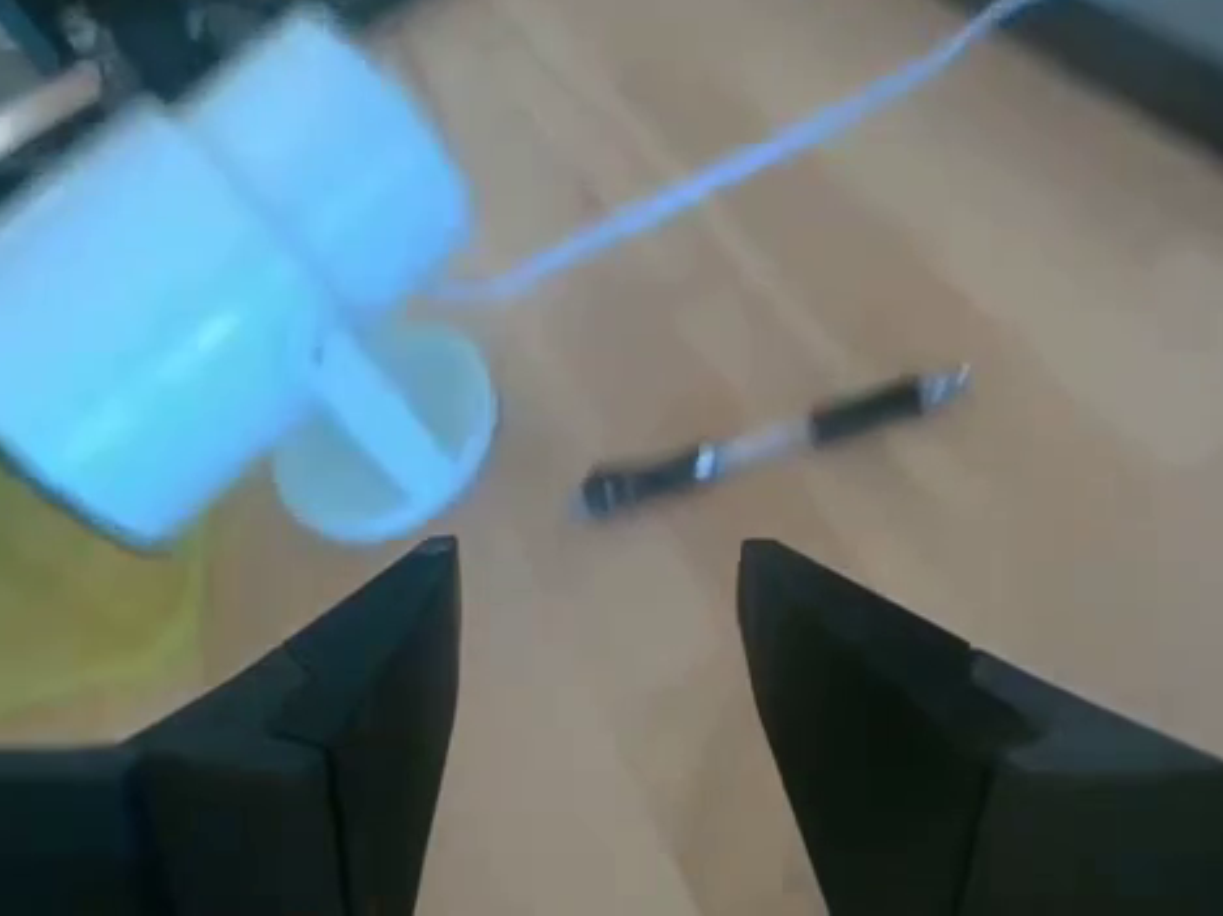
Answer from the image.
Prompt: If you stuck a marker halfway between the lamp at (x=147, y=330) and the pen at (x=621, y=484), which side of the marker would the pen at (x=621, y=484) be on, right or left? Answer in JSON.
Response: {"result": "right"}

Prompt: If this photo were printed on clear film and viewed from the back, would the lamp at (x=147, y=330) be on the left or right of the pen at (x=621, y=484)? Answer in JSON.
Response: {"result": "right"}

